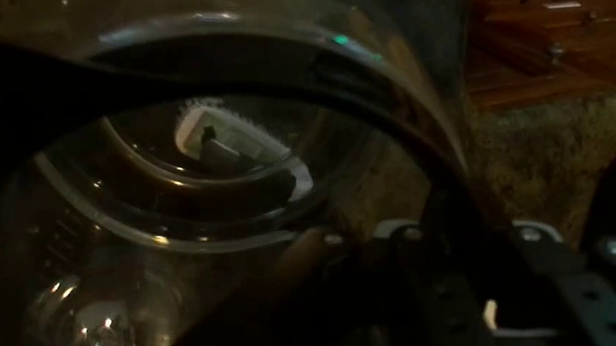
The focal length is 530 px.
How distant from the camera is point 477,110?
48.6 cm

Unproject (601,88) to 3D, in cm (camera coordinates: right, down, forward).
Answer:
(31.1, -9.0, 53.7)

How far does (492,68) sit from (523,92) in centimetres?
10.8

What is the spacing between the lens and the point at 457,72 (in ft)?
1.454

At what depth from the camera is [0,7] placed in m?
0.331

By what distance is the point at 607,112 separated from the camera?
0.528 m

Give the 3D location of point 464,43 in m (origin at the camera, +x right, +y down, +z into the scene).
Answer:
(0.131, -0.109, 0.432)

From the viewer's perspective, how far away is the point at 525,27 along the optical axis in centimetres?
79.9

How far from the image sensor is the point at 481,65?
0.645 metres

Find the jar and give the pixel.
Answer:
(134, 235)

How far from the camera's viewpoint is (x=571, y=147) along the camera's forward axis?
1.755 feet

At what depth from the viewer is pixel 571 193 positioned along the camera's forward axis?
0.566m
